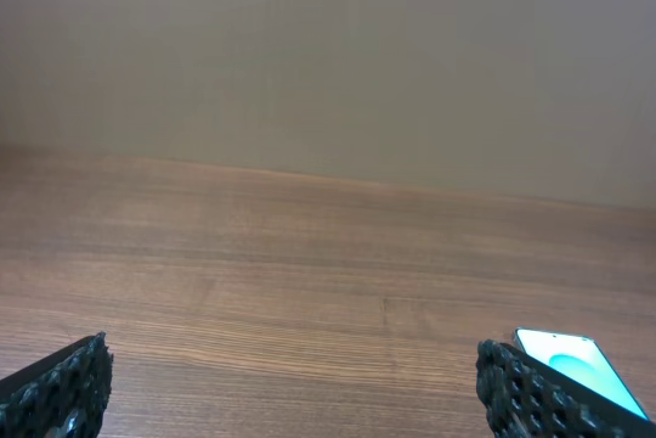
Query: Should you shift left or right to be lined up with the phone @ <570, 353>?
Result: Right
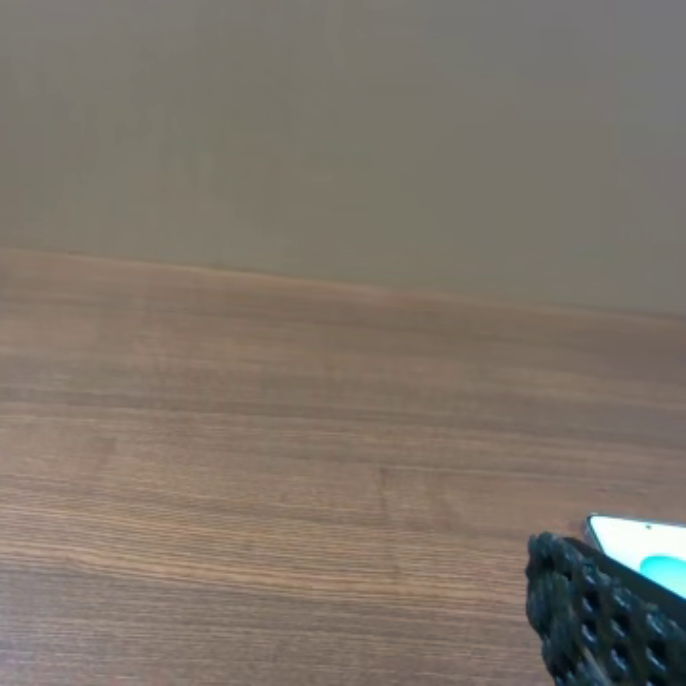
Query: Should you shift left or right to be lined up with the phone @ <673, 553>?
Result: Right
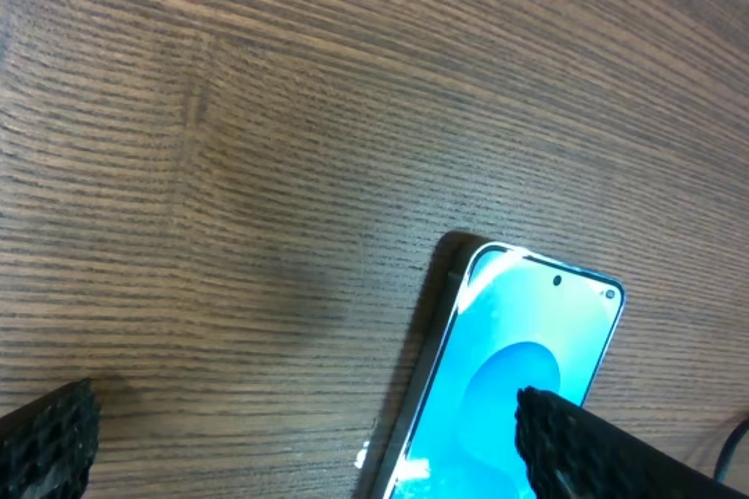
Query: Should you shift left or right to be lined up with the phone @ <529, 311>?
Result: Right
